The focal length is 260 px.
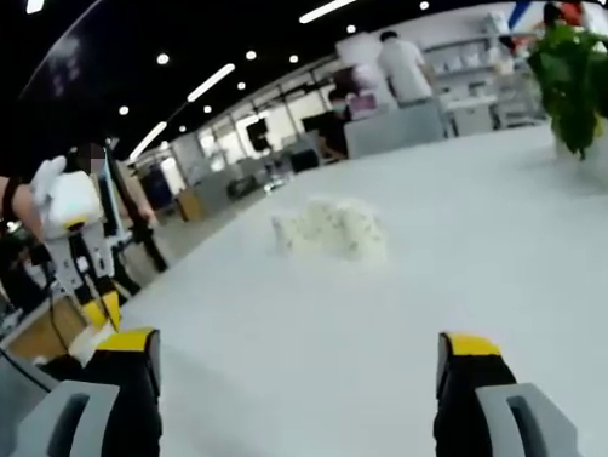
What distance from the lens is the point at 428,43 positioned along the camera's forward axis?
3388 millimetres

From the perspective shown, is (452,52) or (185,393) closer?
(185,393)

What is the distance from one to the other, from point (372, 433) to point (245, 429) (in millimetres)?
112

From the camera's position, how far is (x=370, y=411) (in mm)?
163

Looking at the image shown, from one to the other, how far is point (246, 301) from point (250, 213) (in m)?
0.556

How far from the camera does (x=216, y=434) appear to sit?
0.174m

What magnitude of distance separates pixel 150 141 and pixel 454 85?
6.431 metres

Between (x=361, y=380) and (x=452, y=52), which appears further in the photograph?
(x=452, y=52)

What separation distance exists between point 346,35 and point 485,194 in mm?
5484

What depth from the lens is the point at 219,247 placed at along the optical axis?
675mm

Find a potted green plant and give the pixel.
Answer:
[597,78]

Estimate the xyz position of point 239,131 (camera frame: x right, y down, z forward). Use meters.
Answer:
(-1.472, -2.211, 5.454)

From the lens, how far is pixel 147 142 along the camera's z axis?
4.886 meters

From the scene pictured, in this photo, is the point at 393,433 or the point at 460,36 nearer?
the point at 393,433

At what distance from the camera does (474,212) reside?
0.363 meters

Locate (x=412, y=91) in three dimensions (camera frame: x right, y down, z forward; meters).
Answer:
(0.991, -1.228, 1.943)

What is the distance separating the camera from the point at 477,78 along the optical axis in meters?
3.189

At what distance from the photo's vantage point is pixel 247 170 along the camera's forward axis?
5748mm
